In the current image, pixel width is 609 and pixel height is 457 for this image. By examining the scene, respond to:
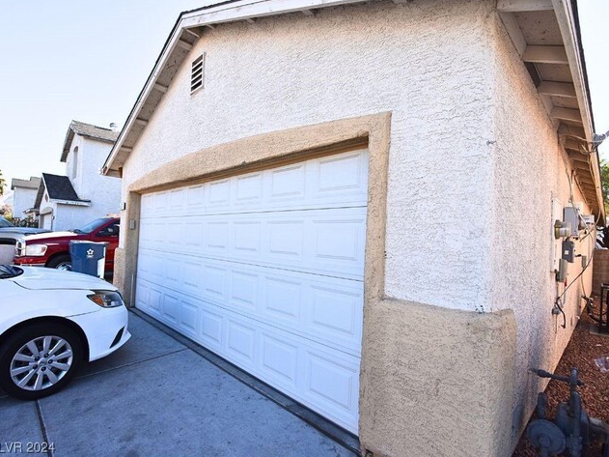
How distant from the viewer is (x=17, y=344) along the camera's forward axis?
311cm

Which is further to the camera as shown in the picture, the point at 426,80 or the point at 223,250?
the point at 223,250

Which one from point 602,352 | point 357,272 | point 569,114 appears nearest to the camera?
point 357,272

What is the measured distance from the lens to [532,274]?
10.1 ft

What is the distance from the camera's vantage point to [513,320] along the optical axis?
2.28 meters

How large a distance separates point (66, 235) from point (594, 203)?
14933 mm

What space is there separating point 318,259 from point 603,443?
2.78 m

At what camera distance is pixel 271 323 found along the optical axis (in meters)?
3.63

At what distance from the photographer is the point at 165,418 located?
117 inches

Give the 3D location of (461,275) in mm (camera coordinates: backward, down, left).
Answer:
(-2121, 314, -1042)

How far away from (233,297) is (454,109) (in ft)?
10.7

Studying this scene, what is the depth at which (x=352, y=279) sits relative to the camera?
285 cm

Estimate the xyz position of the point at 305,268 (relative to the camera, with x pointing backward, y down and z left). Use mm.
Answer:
(-3261, 405, -10)

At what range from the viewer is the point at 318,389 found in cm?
310

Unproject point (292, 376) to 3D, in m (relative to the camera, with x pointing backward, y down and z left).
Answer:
(-3.36, 1.56, 0.12)

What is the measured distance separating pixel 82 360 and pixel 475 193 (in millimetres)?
4221

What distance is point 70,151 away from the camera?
1823cm

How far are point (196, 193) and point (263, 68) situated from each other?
2253mm

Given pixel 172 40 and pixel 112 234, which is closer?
pixel 172 40

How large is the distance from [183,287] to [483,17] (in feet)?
16.5

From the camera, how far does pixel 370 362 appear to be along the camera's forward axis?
2.47 metres

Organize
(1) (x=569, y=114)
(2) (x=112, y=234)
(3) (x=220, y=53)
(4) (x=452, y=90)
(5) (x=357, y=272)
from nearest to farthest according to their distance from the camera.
(4) (x=452, y=90)
(5) (x=357, y=272)
(1) (x=569, y=114)
(3) (x=220, y=53)
(2) (x=112, y=234)

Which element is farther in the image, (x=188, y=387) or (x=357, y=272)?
(x=188, y=387)
